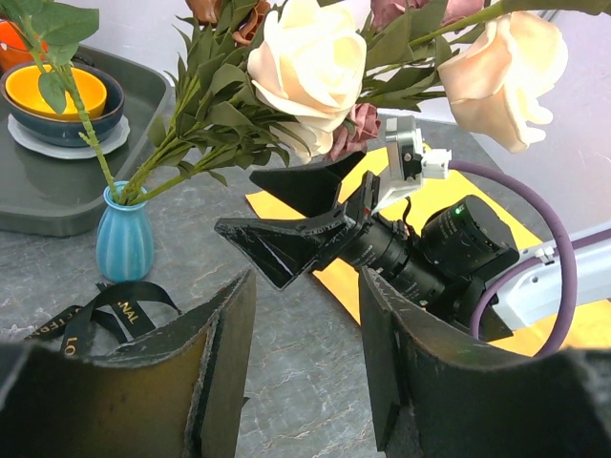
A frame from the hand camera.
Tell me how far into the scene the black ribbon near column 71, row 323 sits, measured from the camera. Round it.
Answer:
37 cm
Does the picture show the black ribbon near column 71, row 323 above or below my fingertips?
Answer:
below
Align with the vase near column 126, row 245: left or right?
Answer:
left
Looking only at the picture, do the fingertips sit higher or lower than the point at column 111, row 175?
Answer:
lower
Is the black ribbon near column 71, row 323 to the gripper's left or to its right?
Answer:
left
